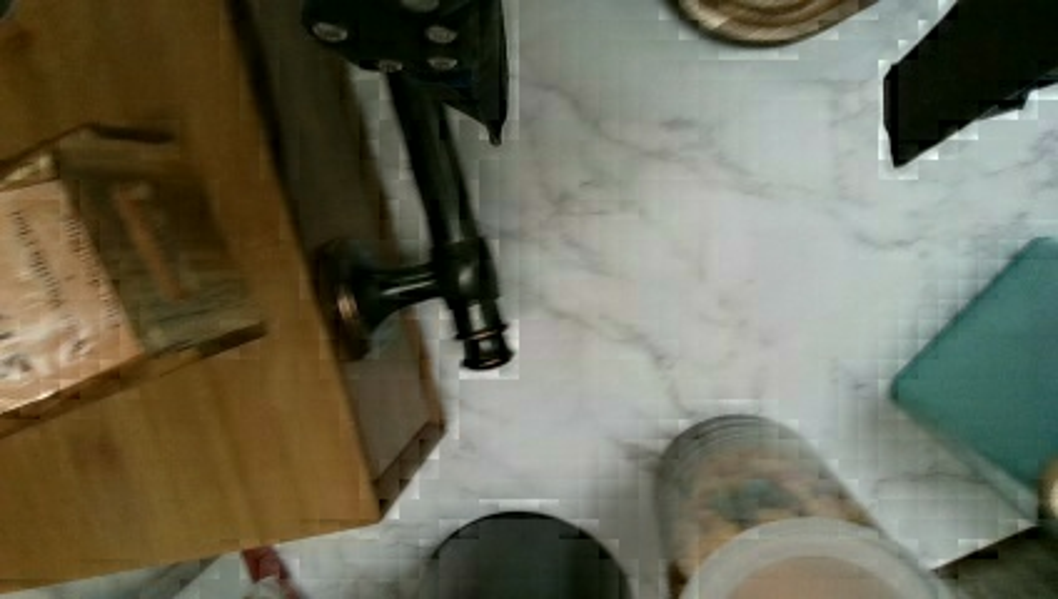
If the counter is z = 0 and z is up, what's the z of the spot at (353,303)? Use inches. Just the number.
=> 3.9
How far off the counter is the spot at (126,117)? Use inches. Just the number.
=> 5.1
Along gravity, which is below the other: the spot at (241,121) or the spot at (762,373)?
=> spot at (762,373)
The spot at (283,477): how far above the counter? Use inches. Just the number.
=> 4.8
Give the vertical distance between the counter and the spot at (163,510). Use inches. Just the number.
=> 4.8
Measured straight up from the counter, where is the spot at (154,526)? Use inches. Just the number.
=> 4.7
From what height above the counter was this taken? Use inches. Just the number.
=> 15.7
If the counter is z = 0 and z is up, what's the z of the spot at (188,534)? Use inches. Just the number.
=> 4.7
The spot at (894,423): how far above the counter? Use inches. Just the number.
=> 0.0
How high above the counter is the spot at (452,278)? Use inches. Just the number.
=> 3.4
